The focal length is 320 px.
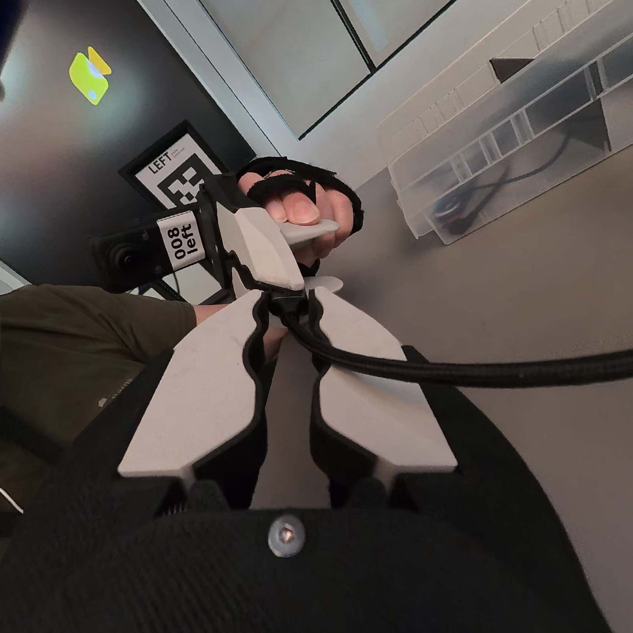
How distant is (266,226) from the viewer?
0.15m

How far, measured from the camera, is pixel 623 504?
136mm

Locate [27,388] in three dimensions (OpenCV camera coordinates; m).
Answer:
(-0.292, 0.071, 0.299)

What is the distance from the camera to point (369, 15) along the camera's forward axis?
214.6cm

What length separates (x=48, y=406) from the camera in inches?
11.82

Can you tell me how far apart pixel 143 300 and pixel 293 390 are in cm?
25.0

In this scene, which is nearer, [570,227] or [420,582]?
[420,582]

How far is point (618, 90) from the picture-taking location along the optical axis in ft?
0.79

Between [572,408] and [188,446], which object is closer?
[188,446]

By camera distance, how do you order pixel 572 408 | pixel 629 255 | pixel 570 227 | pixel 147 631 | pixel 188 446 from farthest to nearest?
pixel 570 227 > pixel 629 255 > pixel 572 408 > pixel 188 446 > pixel 147 631

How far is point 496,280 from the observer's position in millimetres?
257

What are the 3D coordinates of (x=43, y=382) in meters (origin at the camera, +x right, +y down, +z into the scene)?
(-0.283, 0.067, 0.308)

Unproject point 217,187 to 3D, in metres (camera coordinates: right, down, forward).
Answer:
(-0.058, -0.074, 0.179)

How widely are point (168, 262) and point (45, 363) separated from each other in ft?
0.71

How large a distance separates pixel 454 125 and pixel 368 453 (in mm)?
271

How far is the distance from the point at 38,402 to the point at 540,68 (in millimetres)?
502

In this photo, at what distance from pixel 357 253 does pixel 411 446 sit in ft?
1.31

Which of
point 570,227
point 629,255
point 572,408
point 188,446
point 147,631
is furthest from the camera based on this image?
point 570,227

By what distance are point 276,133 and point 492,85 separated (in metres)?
2.53

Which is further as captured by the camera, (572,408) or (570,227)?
(570,227)

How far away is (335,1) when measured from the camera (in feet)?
6.91

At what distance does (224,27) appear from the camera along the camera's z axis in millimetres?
2221

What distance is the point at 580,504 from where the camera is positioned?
0.14 m
